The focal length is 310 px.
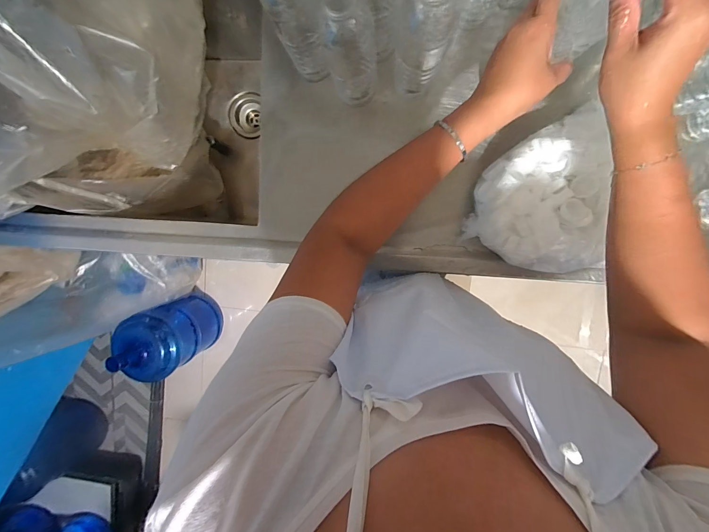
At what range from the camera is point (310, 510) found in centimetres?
16.0

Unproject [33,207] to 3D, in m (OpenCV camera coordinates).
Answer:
(-0.536, -0.099, 0.522)

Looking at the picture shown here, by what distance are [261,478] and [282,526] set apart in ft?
0.077

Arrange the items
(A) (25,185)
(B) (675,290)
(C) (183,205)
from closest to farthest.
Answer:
1. (B) (675,290)
2. (A) (25,185)
3. (C) (183,205)

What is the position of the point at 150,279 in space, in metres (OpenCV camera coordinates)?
(-0.778, 0.050, 1.188)

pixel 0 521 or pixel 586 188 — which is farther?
pixel 0 521

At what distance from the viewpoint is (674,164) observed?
279 millimetres

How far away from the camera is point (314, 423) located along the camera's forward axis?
18.2 centimetres

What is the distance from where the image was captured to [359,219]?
31.7cm

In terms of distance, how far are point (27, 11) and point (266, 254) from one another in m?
0.398

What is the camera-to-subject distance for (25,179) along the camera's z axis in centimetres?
48.3

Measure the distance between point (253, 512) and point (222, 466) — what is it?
2.7cm

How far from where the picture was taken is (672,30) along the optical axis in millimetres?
233

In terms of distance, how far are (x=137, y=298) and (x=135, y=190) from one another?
799 mm

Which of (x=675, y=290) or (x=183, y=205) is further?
(x=183, y=205)

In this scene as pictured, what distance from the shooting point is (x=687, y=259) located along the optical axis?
11.11 inches

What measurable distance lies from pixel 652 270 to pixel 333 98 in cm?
44.4

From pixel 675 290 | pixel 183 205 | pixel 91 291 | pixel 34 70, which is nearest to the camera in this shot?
pixel 675 290

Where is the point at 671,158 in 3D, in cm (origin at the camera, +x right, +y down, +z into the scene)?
(27.9, -9.5, 27.6)

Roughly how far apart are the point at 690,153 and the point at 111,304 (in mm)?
1544

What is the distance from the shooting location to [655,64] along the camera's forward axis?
0.250 meters

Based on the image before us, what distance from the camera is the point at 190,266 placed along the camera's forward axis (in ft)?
4.383

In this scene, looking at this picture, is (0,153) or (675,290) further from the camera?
(0,153)
